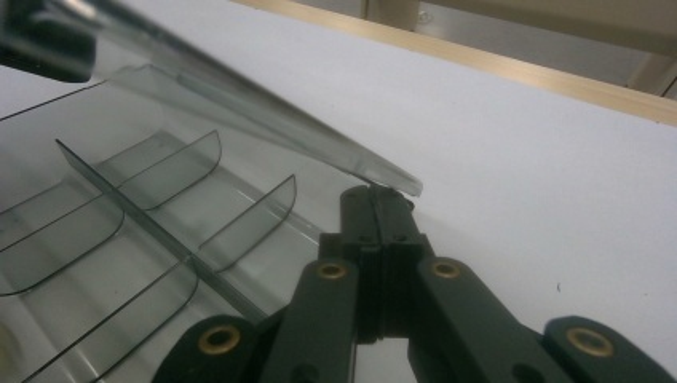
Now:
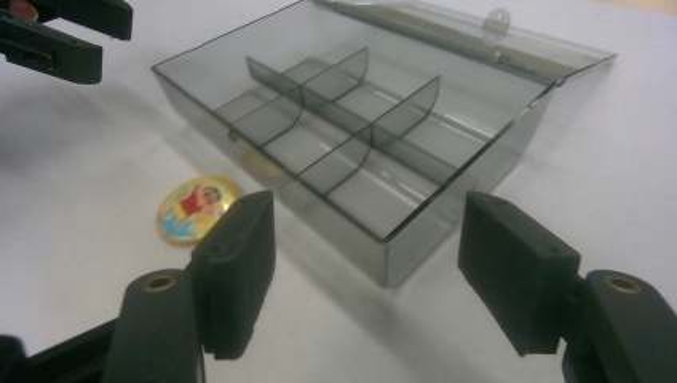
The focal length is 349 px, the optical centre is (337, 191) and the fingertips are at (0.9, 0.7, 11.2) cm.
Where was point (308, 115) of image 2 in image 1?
[132, 223]
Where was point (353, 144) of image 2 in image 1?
[180, 271]
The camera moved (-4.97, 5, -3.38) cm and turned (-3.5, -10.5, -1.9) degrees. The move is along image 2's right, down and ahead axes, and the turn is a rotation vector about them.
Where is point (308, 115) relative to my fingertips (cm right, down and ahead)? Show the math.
Same point in image 1: (132, 223)
Lens distortion: small
Without the rotation = (132, 223) rotated by (3.5, 10.5, 1.9) degrees = (210, 195)
Shift in x = 210 - 308 = -98 px
Pixels from centre = 210 - 337 = -127 px
Depth = (focal length * move right - pixels from centre * move ahead) / shift = (349 * (-4.97) - (-127) * (-3.38)) / (-98) = (-1734.53 - 429.26) / (-98) = -2163.79 / (-98) = 22.1 cm
Right of the camera = (x - centre x) * depth / focal length = (308 - 337) * 22.1 / 349 = -1.8 cm
Down from the camera = (y - centre y) * depth / focal length = (115 - 191) * 22.1 / 349 = -4.8 cm
Offset = (right, down, depth) - fingertips = (-1.8, -4.8, 22.1) - (0.9, 0.7, 11.2) = (-2.7, -5.5, 10.9) cm
Would closing now pinch that exact spot? no
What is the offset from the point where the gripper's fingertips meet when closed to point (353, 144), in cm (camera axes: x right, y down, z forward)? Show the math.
Same point in image 1: (180, 271)
Lens distortion: small
Without the rotation = (180, 271) rotated by (3.5, 10.5, 1.9) degrees = (251, 241)
Shift in x = 251 - 353 = -102 px
Pixels from centre = 251 - 337 = -86 px
Depth = (focal length * move right - pixels from centre * move ahead) / shift = (349 * (-4.97) - (-86) * (-3.38)) / (-102) = (-1734.53 - 290.68) / (-102) = -2025.21 / (-102) = 19.9 cm
Right of the camera = (x - centre x) * depth / focal length = (353 - 337) * 19.9 / 349 = 0.9 cm
Down from the camera = (y - centre y) * depth / focal length = (144 - 191) * 19.9 / 349 = -2.7 cm
Offset = (right, down, depth) - fingertips = (0.9, -2.7, 19.9) - (0.9, 0.7, 11.2) = (0.0, -3.4, 8.7) cm
Would closing now pinch that exact spot? no
